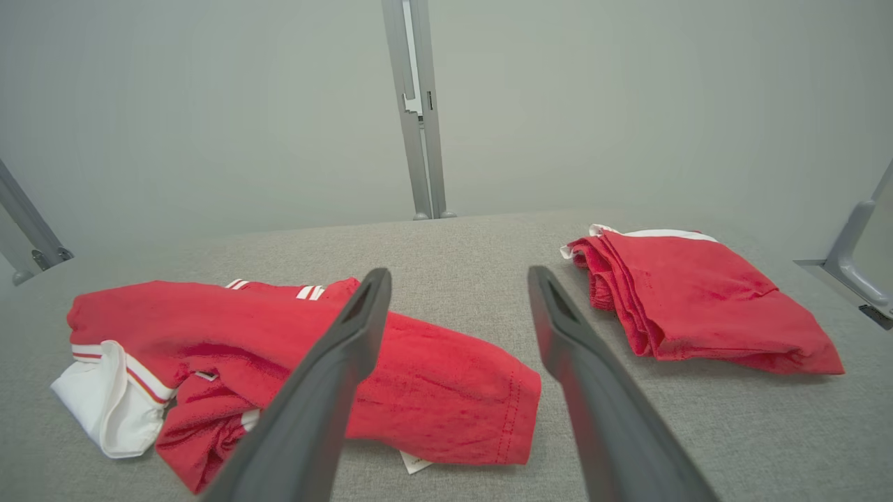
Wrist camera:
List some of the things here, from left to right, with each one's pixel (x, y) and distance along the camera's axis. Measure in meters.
- red garment: [433, 393]; 0.205 m
- folded red cloth: [681, 295]; 0.276 m

